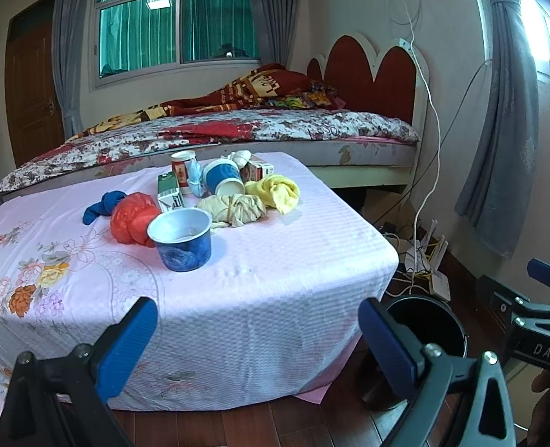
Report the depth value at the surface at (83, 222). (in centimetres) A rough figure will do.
38 cm
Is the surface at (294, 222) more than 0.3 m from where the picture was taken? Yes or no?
yes
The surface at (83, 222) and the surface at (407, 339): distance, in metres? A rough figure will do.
0.54 m
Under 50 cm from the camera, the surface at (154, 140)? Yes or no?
no
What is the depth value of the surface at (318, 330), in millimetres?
326 mm
